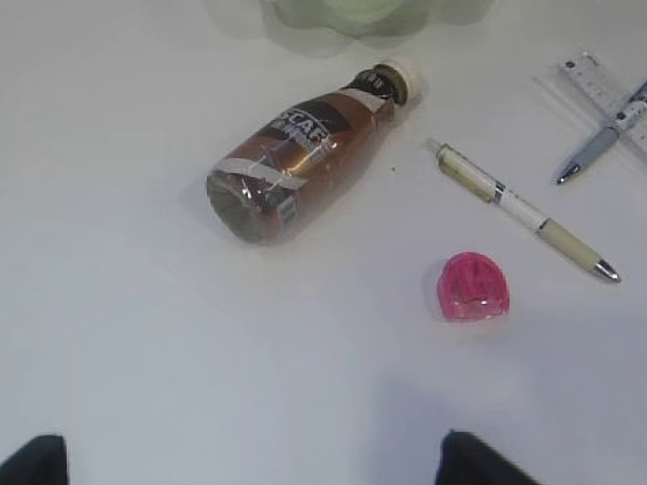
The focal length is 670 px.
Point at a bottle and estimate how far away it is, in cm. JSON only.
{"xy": [298, 151], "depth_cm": 40.3}
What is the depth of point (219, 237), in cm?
44.7
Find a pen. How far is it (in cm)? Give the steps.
Location: (523, 210)
Endpoints: (432, 148), (619, 282)
Span in pixels = √((619 - 432)² + (282 - 148)²) = 230 px
Actual span ≈ 14.5 cm
Distance = focal length × actual span / span in pixels = 670 × 14.5 / 230 = 42.2 cm
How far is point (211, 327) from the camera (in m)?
0.42
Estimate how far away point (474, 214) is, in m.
0.44
